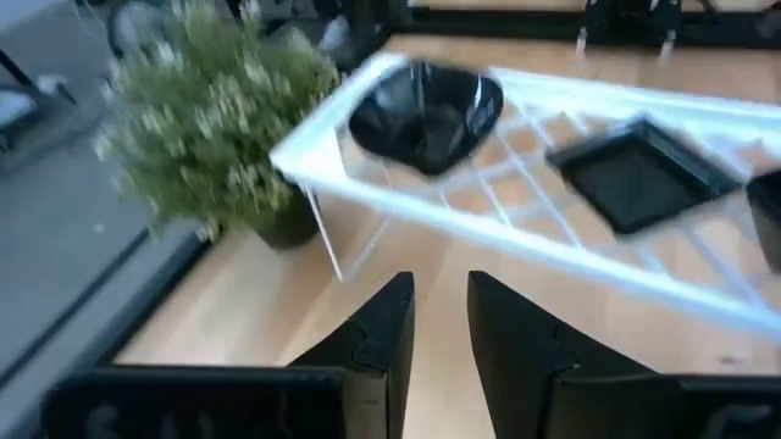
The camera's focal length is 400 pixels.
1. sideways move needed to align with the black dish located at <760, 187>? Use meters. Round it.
right by 0.13 meters
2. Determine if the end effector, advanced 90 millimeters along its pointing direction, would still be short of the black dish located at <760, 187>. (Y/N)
N
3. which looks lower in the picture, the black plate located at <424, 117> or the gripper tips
the gripper tips
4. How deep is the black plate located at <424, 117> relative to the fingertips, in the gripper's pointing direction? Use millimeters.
approx. 150 millimeters
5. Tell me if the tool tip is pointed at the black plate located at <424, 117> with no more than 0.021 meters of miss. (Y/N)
N
